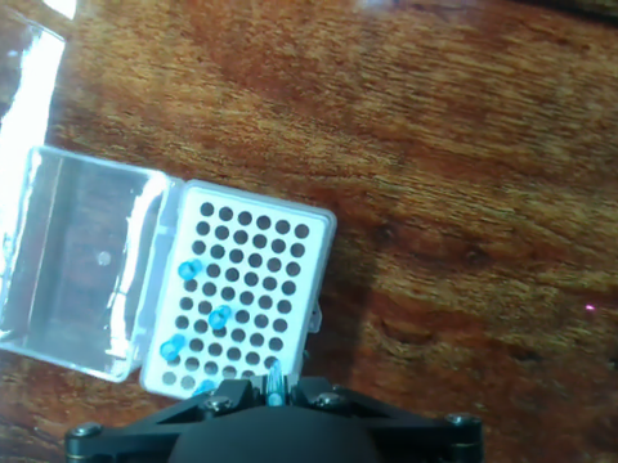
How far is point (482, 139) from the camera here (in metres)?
0.366

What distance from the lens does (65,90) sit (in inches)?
14.30

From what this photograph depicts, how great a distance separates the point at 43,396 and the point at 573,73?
0.393 m

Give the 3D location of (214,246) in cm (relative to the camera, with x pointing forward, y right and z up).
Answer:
(31.3, -5.1, -0.8)

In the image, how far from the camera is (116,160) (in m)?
0.366

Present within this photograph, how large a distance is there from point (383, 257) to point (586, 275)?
12.6cm

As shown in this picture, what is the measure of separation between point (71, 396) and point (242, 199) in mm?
184

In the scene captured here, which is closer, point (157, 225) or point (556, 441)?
point (157, 225)

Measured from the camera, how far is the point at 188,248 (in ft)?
1.023

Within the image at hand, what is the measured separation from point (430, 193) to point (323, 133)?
0.253ft

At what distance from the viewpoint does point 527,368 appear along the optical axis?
0.375 meters

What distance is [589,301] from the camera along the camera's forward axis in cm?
37.2

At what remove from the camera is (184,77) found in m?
0.363

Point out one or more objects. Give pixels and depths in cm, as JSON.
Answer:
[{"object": "white holder", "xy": [294, 238], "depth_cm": 31.2}]

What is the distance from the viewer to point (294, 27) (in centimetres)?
36.2

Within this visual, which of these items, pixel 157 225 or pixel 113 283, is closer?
pixel 157 225

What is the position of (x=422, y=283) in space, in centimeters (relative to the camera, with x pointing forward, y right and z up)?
(37.1, 7.2, -3.3)
